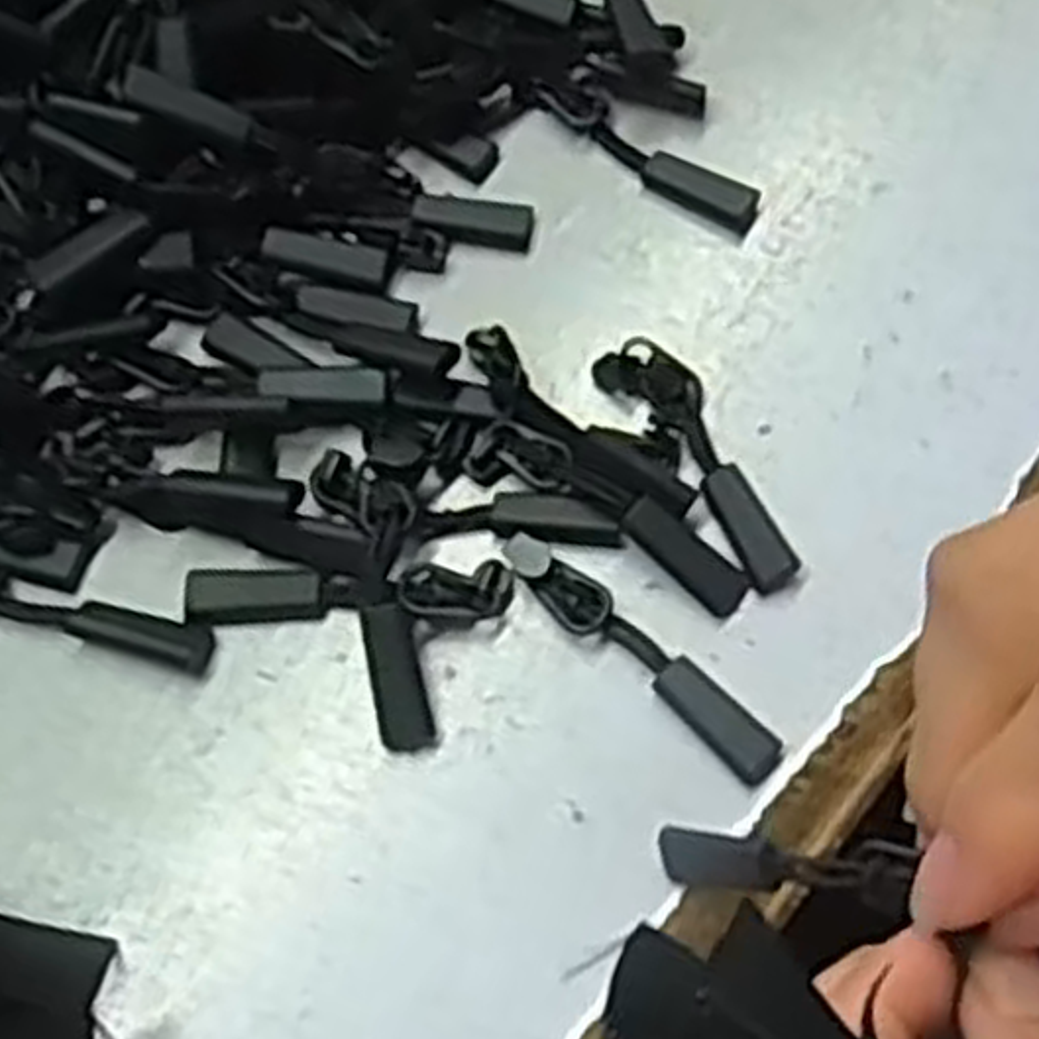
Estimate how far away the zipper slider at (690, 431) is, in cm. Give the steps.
Endpoints: (619, 345), (799, 580)
True span ≈ 5.5 cm
Apparent span = sqrt((799 - 619)^2 + (580 - 345)^2) = 296 px
Focal length ≈ 1470 px
Depth = focal length * true span / apparent span = 1470 * 5.5 / 296 = 27.3 cm
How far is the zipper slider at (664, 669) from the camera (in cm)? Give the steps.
Endpoints: (507, 541), (773, 771)
True span ≈ 6.1 cm
Apparent span = sqrt((773 - 507)^2 + (771 - 541)^2) = 352 px
Depth = focal length * true span / apparent span = 1470 * 6.1 / 352 = 25.5 cm
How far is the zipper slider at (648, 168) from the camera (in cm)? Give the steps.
Endpoints: (535, 94), (756, 221)
True span ≈ 5.2 cm
Apparent span = sqrt((756 - 535)^2 + (221 - 94)^2) = 255 px
Depth = focal length * true span / apparent span = 1470 * 5.2 / 255 = 30.0 cm
